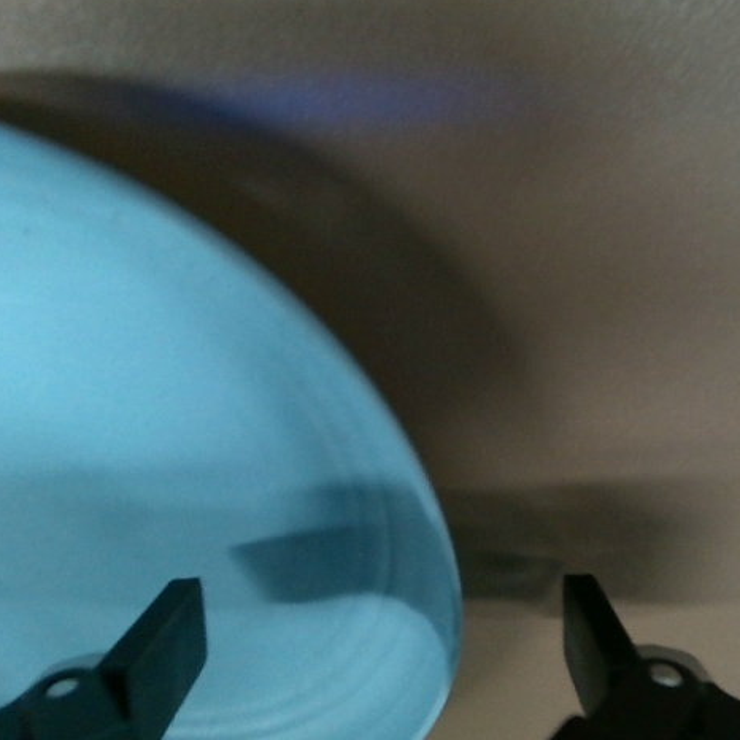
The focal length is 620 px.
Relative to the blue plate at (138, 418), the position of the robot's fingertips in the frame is lower.
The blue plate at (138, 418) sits 0.08 m from the gripper's fingertips.
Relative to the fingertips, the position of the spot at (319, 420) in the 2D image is higher.
